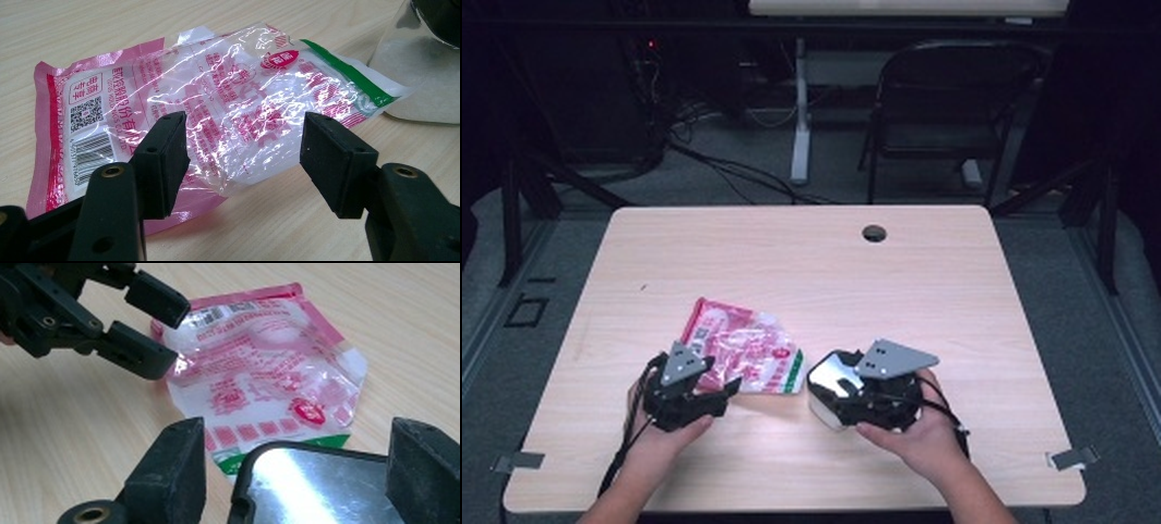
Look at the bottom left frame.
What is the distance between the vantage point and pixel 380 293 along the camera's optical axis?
1.353 ft

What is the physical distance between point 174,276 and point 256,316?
0.533 ft

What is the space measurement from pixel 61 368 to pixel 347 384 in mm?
228

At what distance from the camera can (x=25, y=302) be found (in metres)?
0.220

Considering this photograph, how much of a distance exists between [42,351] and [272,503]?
166 mm

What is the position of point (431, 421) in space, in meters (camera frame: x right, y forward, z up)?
(0.151, 0.271, -0.021)

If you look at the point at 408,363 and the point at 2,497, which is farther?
the point at 408,363

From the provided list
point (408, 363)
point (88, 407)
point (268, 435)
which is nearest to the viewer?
point (268, 435)

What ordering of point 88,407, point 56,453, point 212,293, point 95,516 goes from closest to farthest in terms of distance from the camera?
point 95,516, point 56,453, point 88,407, point 212,293

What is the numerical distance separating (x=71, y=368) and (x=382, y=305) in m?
0.306

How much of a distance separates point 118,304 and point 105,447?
188mm

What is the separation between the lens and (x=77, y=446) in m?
0.263

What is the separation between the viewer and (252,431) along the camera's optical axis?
0.221 m

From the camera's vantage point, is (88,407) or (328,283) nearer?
(88,407)

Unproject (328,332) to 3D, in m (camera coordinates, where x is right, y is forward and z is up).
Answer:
(0.082, 0.316, 0.051)

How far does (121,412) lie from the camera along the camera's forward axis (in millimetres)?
286

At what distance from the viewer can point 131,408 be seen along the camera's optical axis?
0.288 metres

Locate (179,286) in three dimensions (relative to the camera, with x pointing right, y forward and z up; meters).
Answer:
(-0.053, 0.425, 0.114)

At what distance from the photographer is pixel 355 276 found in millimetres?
442

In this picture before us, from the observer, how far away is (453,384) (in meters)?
0.301

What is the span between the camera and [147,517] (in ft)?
0.224

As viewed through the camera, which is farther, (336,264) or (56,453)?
(336,264)

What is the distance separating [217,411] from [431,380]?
18.6 centimetres
